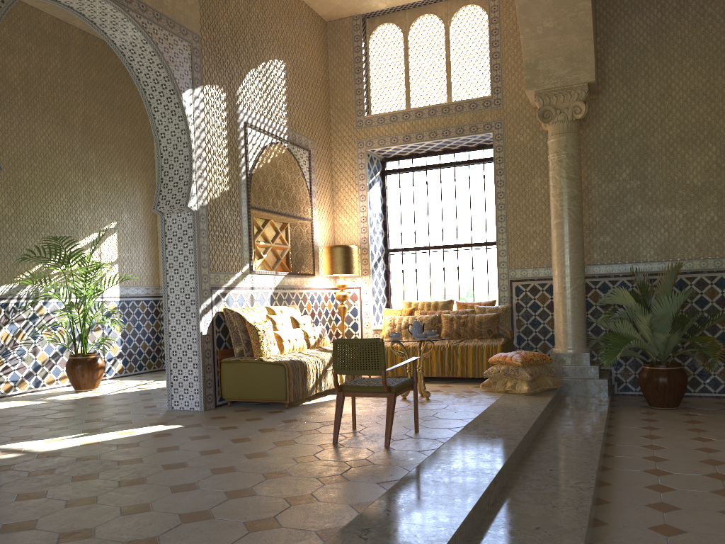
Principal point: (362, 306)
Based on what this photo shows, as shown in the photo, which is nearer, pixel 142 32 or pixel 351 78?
pixel 142 32

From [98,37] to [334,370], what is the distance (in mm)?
11705

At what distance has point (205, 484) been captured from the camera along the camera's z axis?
573 cm

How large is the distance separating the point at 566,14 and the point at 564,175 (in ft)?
8.86

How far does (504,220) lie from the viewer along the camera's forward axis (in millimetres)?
12786

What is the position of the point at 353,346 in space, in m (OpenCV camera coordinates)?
(-0.10, 0.44, 7.13)

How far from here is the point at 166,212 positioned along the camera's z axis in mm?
9820

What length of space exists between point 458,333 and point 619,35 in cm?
640

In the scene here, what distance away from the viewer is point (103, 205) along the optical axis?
575 inches

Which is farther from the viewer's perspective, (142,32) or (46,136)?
(46,136)

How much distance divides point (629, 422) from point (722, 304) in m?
3.50

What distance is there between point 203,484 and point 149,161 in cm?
1232

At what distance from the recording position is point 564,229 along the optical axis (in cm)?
1145

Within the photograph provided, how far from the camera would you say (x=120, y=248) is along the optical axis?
49.5 feet

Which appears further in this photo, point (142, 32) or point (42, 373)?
point (42, 373)

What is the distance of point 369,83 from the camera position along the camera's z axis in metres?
14.1

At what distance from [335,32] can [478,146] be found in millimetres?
4147

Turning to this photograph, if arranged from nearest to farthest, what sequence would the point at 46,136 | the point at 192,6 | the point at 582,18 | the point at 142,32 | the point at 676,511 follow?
the point at 676,511, the point at 142,32, the point at 192,6, the point at 582,18, the point at 46,136

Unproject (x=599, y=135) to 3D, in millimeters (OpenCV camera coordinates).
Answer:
(4547, -3289, 12037)

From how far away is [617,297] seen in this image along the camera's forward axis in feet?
36.0

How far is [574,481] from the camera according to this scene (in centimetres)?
605

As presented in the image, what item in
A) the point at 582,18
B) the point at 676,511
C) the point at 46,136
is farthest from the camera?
the point at 46,136

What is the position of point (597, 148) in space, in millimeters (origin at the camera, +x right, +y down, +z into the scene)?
(4518, -3052, 12067)
